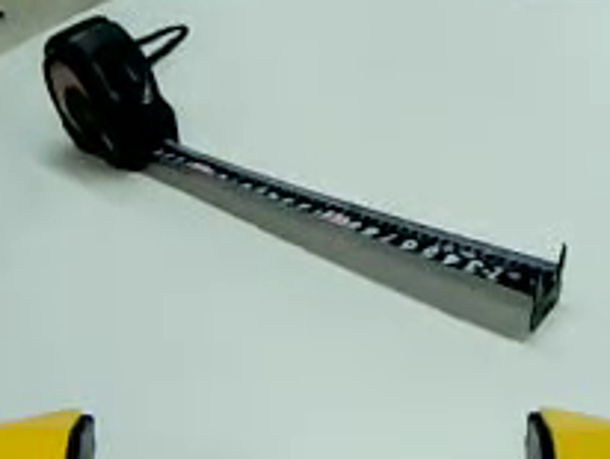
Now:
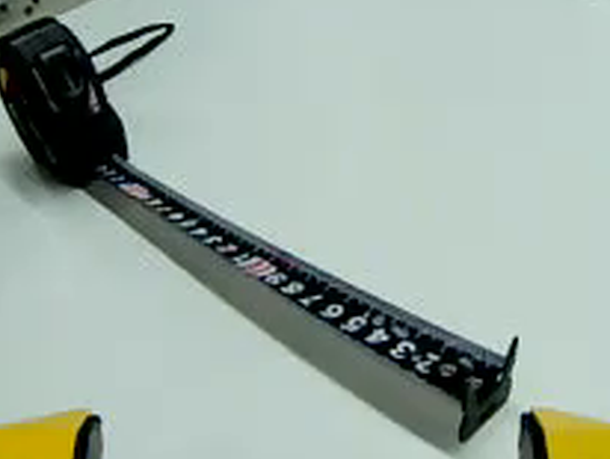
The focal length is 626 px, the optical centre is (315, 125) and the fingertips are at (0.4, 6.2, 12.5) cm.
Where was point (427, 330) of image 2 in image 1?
[490, 250]
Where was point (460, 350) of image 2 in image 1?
[519, 262]
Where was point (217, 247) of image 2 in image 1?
[291, 207]
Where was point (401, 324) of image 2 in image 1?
[468, 248]
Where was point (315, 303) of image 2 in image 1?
[392, 241]
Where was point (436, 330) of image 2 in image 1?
[497, 249]
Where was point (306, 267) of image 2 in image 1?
[376, 215]
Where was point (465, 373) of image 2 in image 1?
[527, 276]
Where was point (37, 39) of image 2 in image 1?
[94, 35]
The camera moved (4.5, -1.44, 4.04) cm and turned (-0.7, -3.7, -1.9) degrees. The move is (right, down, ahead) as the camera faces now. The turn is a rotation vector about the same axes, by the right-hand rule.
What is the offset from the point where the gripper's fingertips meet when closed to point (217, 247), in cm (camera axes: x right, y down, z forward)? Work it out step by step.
In image 1: (291, 207)
Lens distortion: small
Without the rotation = (291, 207) rotated by (0.7, 3.7, 1.9) degrees = (329, 199)
Disparity in x = 329 − 217 = 112 px
Pixels from centre = 329 − 315 = 14 px
Depth = (focal length × move right − pixels from centre × move ahead) ÷ disparity = (626 × 4.5 − 14 × 4.04) ÷ 112 = (2817 − 56.56) ÷ 112 = 2760.44 ÷ 112 = 24.6 cm
Right of the camera = (x − centre x) × depth ÷ focal length = (217 − 315) × 24.6 ÷ 626 = -3.9 cm
Down from the camera = (y − centre y) × depth ÷ focal length = (247 − 125) × 24.6 ÷ 626 = 4.8 cm
Offset = (right, down, depth) − fingertips = (-3.9, 4.8, 24.6) − (0.4, 6.2, 12.5) = (-4.3, -1.4, 12.1) cm
Between the fingers? no
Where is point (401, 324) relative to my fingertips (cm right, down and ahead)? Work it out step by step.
In image 1: (468, 248)
Lens distortion: small
Without the rotation = (468, 248) rotated by (0.7, 3.7, 1.9) degrees = (507, 248)
Disparity in x = 507 − 401 = 106 px
Pixels from centre = 507 − 315 = 192 px
Depth = (focal length × move right − pixels from centre × move ahead) ÷ disparity = (626 × 4.5 − 192 × 4.04) ÷ 106 = (2817 − 775.68) ÷ 106 = 2041.32 ÷ 106 = 19.3 cm
Right of the camera ≈ 2.7 cm
Down from the camera ≈ 6.3 cm
Offset = (right, down, depth) − fingertips = (2.7, 6.3, 19.3) − (0.4, 6.2, 12.5) = (2.3, 0.1, 6.8) cm
Between the fingers? no
